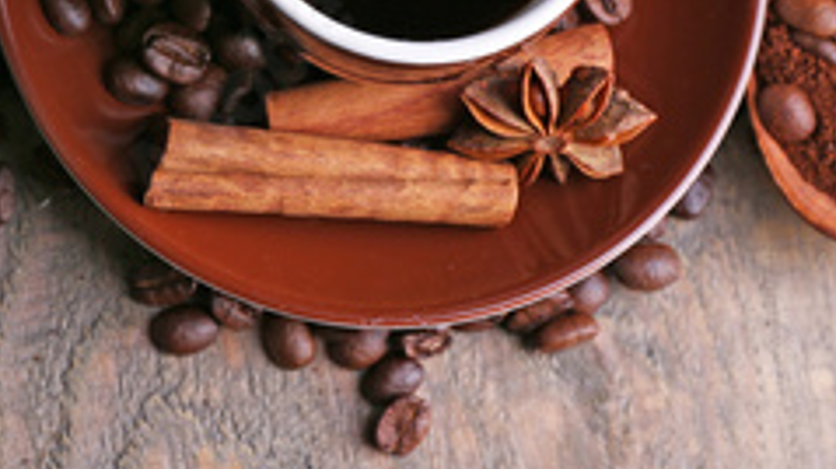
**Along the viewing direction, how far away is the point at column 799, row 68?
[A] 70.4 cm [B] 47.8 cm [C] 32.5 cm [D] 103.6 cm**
B

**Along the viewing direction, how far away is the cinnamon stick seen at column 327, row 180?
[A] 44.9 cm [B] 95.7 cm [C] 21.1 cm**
A

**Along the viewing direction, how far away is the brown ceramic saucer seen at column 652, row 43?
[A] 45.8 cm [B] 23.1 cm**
A

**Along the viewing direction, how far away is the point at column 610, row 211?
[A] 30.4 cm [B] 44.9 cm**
B

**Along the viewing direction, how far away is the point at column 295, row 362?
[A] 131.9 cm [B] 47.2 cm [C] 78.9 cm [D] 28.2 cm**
B

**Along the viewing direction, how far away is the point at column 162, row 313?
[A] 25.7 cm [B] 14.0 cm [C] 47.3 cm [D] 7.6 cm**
C

